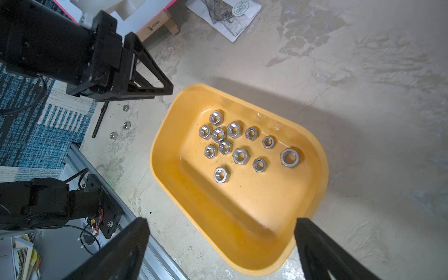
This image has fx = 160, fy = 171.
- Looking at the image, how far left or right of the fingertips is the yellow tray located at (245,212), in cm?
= right: 3.5
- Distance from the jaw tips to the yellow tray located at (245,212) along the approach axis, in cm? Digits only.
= 10.7
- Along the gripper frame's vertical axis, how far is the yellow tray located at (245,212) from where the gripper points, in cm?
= down: 11.4
